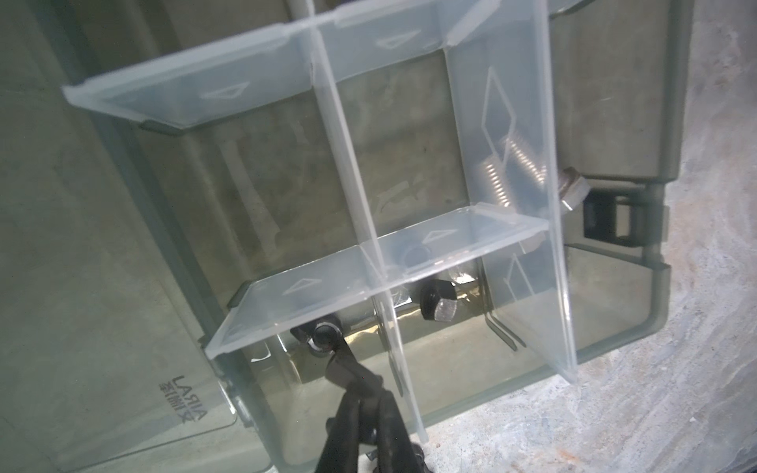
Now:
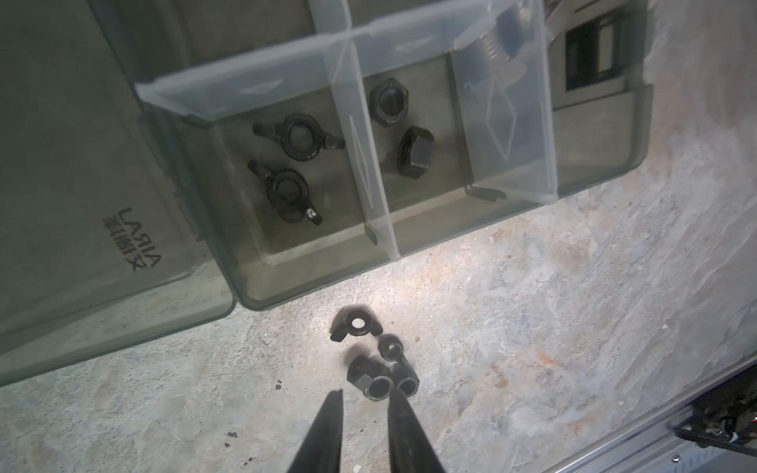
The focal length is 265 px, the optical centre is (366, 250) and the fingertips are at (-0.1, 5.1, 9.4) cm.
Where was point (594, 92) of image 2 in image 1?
[613, 248]
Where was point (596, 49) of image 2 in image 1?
[613, 218]
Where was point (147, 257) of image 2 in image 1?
[195, 412]
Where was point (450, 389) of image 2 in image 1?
out of view
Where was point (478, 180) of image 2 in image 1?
[496, 307]
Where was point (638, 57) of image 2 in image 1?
[655, 239]
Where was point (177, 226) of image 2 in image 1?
[222, 387]
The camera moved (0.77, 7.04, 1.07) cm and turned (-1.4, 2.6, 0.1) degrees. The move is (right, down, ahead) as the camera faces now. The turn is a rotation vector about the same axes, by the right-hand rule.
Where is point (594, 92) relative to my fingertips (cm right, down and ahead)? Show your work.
In image 1: (613, 248)
Lens distortion: small
With the camera's turn undone = (613, 248) rotated by (1.4, -2.6, -0.1) degrees = (592, 241)
Shift in y = 241 - 92 = 149 px
Pixels from centre = 241 - 250 = -9 px
Depth = (focal length * move down - pixels from centre * move ahead) / shift = (265 * 7.04 - (-9) * 1.07) / 149 = (1865.6 - (-9.63)) / 149 = 1875.23 / 149 = 12.6 cm
Right of the camera ~ 10.9 cm
Down from the camera ~ -7.1 cm
From the fingertips = (right, down, depth) - fingertips = (10.9, -7.1, 12.6) - (-0.1, 5.1, 9.4) = (11.0, -12.2, 3.2) cm
Between the fingers? no
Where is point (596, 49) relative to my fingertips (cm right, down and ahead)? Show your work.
In image 1: (613, 218)
Lens distortion: small
With the camera's turn undone = (613, 218) rotated by (1.4, -2.6, -0.1) degrees = (592, 212)
Shift in y = 212 - 49 = 163 px
Pixels from centre = 212 - 250 = -38 px
Depth = (focal length * move down - pixels from centre * move ahead) / shift = (265 * 7.04 - (-38) * 1.07) / 163 = (1865.6 - (-40.66)) / 163 = 1906.26 / 163 = 11.7 cm
Right of the camera ~ 10.2 cm
Down from the camera ~ -8.3 cm
From the fingertips = (right, down, depth) - fingertips = (10.2, -8.3, 11.7) - (-0.1, 5.1, 9.4) = (10.3, -13.4, 2.3) cm
Between the fingers? no
